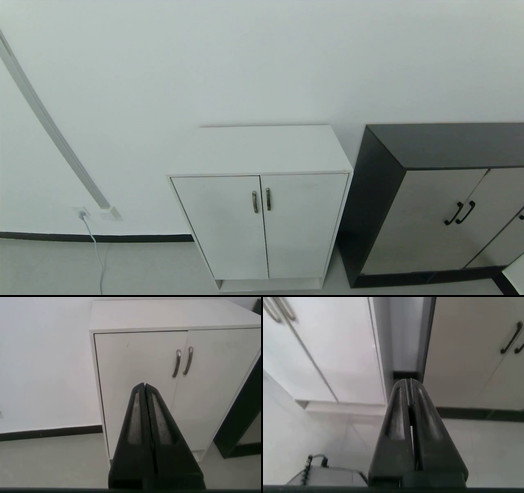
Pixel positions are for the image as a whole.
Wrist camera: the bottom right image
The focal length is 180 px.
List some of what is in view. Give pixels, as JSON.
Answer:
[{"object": "white cabinet", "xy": [331, 346]}, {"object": "dark cabinet", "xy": [484, 346]}]

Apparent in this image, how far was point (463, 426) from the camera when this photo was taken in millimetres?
1044

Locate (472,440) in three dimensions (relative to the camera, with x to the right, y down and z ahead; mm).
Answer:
(456, 262, 1019)

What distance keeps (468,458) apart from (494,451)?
15.9 centimetres

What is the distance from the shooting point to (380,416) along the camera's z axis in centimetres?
105.4

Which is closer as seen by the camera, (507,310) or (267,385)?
(507,310)

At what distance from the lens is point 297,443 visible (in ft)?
3.38

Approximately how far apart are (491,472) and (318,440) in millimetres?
984

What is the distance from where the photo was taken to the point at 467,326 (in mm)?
584

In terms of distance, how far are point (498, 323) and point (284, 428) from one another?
1.19m

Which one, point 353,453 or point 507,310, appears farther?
point 353,453

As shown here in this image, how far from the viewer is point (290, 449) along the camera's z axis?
102.0 centimetres

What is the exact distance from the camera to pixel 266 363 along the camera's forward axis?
0.78 metres

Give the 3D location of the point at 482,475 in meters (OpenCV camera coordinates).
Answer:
(0.480, 0.434, 0.951)

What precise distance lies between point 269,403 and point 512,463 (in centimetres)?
147.7

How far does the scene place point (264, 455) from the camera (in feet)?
3.32

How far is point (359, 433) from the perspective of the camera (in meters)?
1.03
